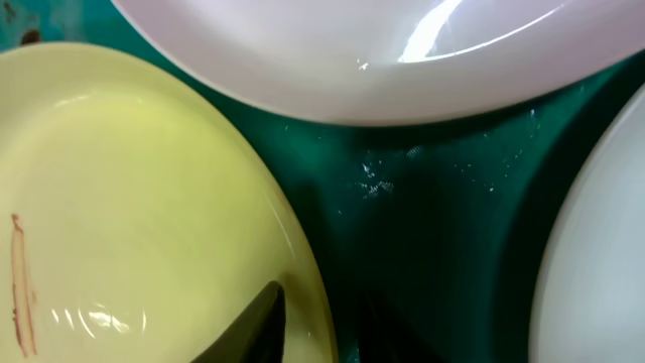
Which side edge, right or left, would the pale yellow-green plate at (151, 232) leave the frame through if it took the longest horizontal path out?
Right
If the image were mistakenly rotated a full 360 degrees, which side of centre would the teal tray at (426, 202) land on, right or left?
Right
